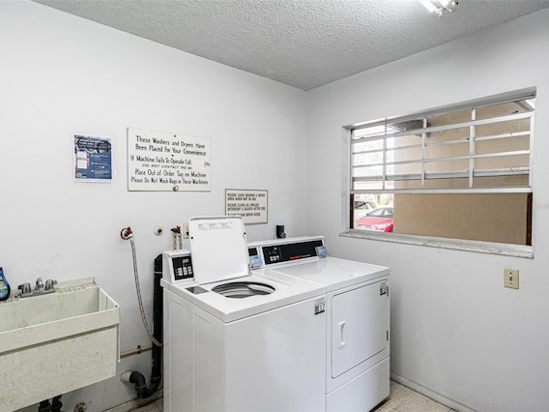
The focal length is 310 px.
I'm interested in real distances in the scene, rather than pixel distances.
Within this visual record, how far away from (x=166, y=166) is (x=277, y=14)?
1221 mm

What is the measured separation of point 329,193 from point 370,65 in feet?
3.73

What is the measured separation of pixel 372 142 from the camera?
277 centimetres

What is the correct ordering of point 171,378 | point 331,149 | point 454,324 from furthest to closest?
point 331,149, point 454,324, point 171,378

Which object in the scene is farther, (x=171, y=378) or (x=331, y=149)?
(x=331, y=149)

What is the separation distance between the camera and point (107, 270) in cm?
195

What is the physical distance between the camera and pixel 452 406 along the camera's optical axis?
2169 mm

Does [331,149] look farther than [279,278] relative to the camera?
Yes

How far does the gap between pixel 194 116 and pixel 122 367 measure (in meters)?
1.85

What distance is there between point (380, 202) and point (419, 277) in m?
0.71

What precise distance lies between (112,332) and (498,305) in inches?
89.5

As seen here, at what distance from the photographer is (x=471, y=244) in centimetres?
216

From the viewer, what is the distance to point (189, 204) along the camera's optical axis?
2.33 m

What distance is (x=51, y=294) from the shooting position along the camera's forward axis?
5.47 feet

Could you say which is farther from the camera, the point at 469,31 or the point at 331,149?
the point at 331,149

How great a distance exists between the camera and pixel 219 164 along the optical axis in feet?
8.20

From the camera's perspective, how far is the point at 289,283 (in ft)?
6.12

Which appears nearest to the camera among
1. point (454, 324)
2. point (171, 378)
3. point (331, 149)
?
point (171, 378)

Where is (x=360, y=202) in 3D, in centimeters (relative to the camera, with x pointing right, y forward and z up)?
(79, 291, 3)

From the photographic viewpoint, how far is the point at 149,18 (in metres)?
1.85

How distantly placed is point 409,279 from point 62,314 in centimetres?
235

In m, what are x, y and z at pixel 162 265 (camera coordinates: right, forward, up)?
(-0.72, 1.96, -0.38)

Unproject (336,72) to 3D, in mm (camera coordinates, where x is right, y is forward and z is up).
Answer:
(532, 2673, 1152)
